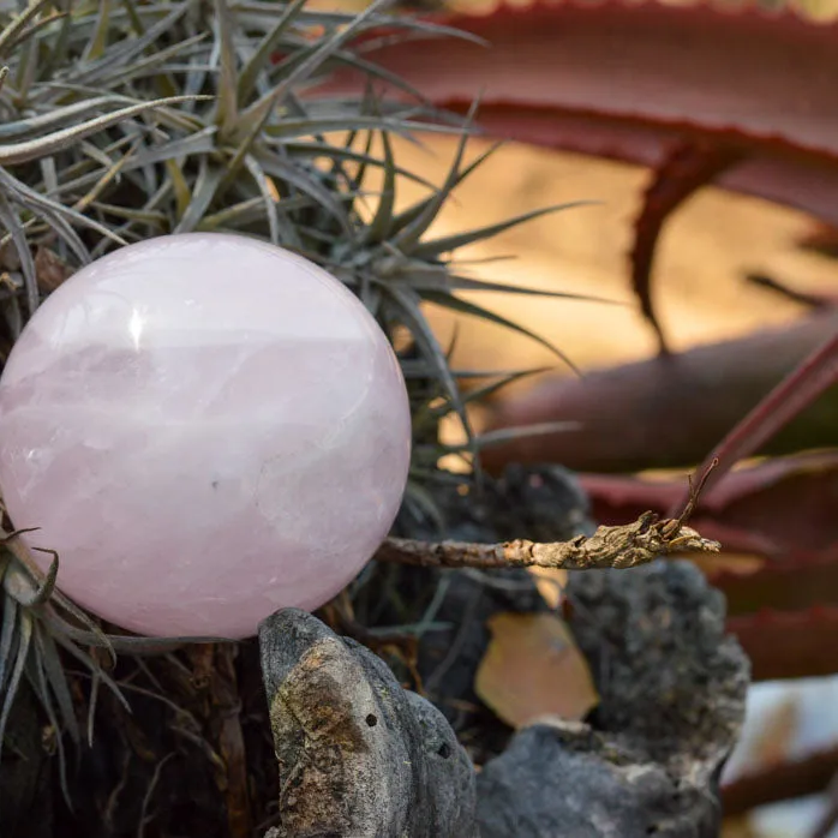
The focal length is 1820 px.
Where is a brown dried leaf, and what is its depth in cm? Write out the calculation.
Pixel: (534, 670)
Opposite edges: (488, 627), (586, 712)
Size in the image = √((586 − 488)² + (712 − 627)²) = 130 px
Real size ≈ 2.6 cm
Depth = focal length × real size ÷ size in the image = 1820 × 2.6 ÷ 130 = 36.4 cm
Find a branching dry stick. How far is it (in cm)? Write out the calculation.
Pixel: (570, 551)
Opposite edges: (377, 558), (717, 543)
Size in the image = √((717 − 377)² + (558 − 543)²) = 340 px
Real size ≈ 4.8 cm
Depth = focal length × real size ÷ size in the image = 1820 × 4.8 ÷ 340 = 25.7 cm
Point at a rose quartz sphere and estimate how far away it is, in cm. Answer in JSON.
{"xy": [202, 434], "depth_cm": 27.0}
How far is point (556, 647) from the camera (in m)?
0.36
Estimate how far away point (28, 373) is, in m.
0.28
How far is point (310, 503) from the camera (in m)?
0.27
